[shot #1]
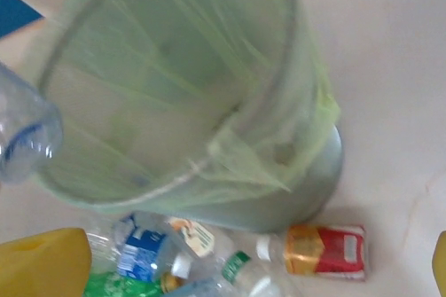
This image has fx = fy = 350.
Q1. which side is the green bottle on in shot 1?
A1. left

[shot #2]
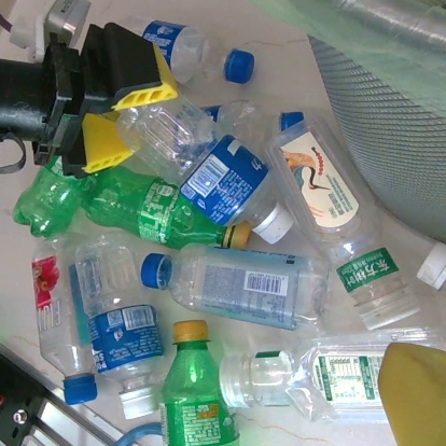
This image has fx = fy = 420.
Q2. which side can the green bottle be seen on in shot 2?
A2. left

